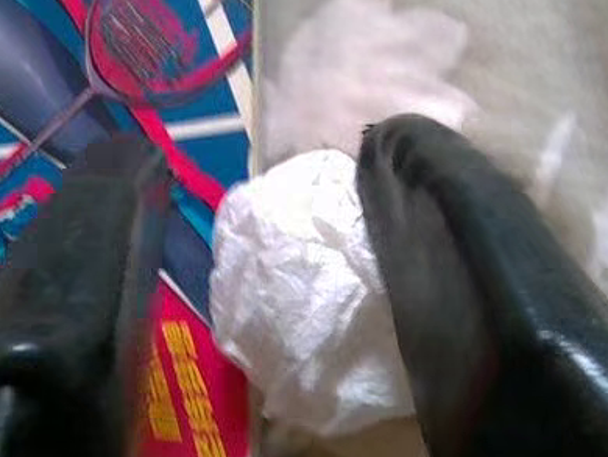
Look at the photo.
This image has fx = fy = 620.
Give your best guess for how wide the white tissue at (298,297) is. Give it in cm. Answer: A gripper closing on the white tissue at (298,297) needs an opening of about 2.8 centimetres.
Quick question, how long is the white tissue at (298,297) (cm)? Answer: In the real world, the longest dimension of the white tissue at (298,297) is about 4.5 centimetres.
